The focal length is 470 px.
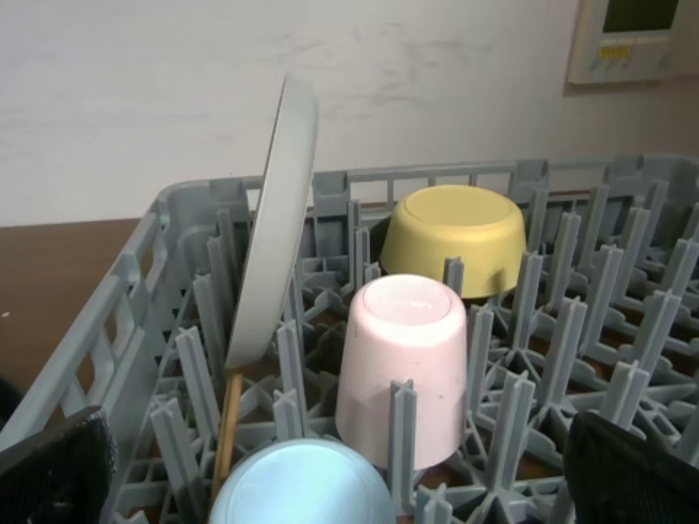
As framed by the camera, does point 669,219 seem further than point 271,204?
Yes

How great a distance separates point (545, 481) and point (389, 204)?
0.928 ft

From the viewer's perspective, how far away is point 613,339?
37.1 centimetres

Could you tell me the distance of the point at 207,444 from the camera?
0.283m

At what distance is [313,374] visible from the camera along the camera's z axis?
1.098 feet

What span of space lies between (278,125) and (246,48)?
360 mm

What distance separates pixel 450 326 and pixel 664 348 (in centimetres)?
22.4

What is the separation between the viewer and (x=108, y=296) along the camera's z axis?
0.276 meters

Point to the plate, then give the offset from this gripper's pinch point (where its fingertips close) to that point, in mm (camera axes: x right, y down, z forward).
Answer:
[277,219], offset (-32, -55, 133)

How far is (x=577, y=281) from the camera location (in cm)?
43.0

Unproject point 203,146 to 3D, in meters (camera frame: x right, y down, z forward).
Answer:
(-0.181, -0.143, 0.578)

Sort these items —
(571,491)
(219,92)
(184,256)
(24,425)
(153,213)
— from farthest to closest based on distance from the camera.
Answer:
(219,92) > (184,256) > (153,213) > (24,425) > (571,491)

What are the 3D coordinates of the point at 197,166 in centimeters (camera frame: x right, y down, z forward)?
(-19.2, -12.0, 58.9)

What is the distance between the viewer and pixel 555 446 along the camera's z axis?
28.7 centimetres

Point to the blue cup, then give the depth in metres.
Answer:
(305, 488), 0.157 metres

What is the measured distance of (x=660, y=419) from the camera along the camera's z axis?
28.8 cm

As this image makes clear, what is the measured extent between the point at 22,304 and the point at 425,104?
503 millimetres

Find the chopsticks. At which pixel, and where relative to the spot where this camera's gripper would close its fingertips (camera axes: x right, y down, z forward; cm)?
[226, 422], offset (-7.2, 6.4, 19.1)

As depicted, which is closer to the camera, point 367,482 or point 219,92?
point 367,482

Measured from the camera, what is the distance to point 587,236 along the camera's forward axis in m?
0.452
